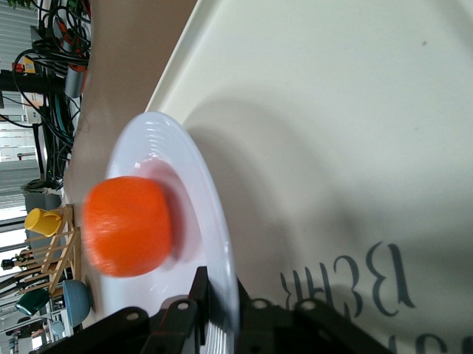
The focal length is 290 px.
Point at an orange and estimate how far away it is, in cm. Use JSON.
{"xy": [127, 231], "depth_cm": 20.8}
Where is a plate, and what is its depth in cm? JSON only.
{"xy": [153, 149], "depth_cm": 21.9}
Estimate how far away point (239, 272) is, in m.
0.205
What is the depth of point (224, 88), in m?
0.193
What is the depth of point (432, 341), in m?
0.110
